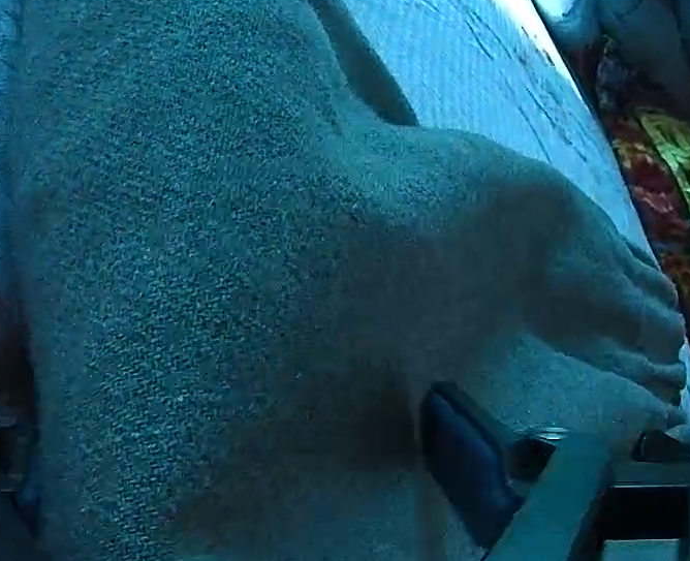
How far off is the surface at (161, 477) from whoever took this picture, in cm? It's roughly 10.0 cm from the lens.
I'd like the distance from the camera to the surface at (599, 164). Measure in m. About 0.743 m from the camera.
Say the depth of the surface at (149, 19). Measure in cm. I'd say 13.4 cm.
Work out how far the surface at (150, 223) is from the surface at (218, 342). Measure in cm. My estimate is 2.2 cm.
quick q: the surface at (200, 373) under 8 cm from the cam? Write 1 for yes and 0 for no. 0
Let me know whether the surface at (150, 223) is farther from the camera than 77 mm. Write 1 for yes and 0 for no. 1
